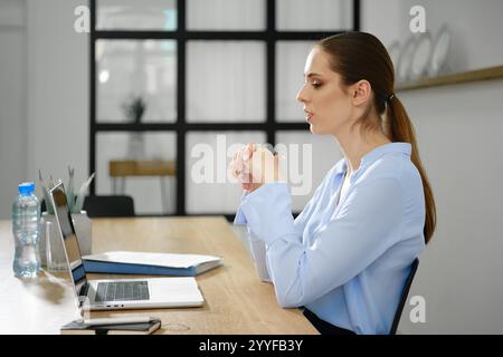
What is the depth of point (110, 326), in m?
2.029
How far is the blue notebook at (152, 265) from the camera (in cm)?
262.1
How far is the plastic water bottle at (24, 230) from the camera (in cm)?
268.4
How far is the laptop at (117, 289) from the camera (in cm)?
231.0
